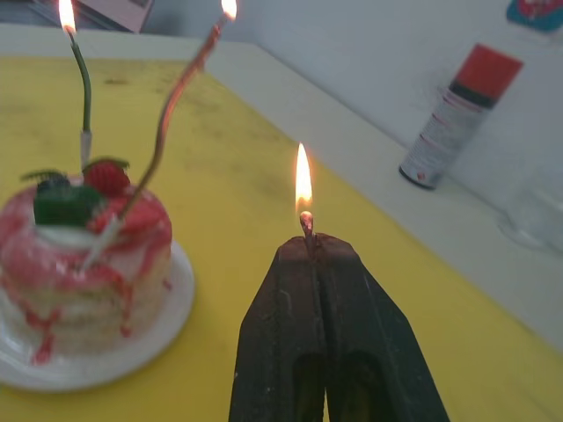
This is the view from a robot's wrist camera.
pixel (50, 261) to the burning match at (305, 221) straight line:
105 mm.
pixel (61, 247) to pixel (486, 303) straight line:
358 mm.
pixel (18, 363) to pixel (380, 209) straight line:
343 mm.
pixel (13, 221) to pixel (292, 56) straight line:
731 mm.
